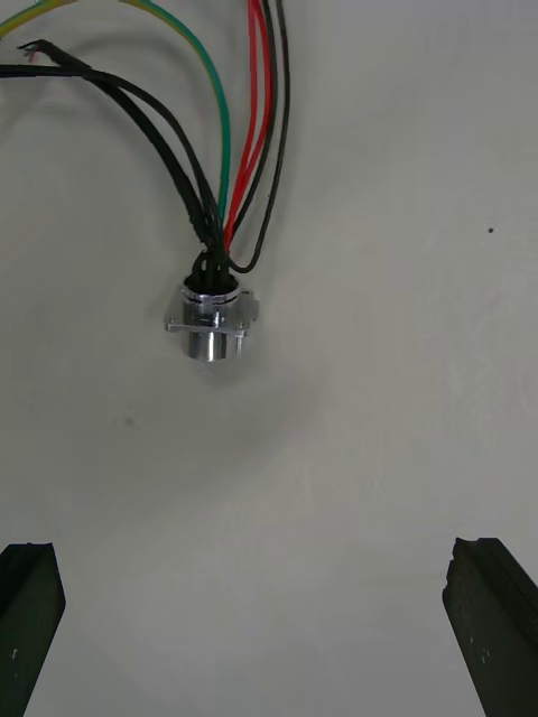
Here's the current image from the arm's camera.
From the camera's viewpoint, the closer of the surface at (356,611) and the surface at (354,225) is the surface at (354,225).
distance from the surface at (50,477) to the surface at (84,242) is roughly 12.0 centimeters
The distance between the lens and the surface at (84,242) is 19.3 centimeters.
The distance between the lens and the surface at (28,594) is 8.6 centimeters.
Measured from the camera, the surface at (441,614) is 20.2 centimeters away.
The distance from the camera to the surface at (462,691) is 20.9 centimeters.
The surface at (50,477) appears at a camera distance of 22.2 centimeters.
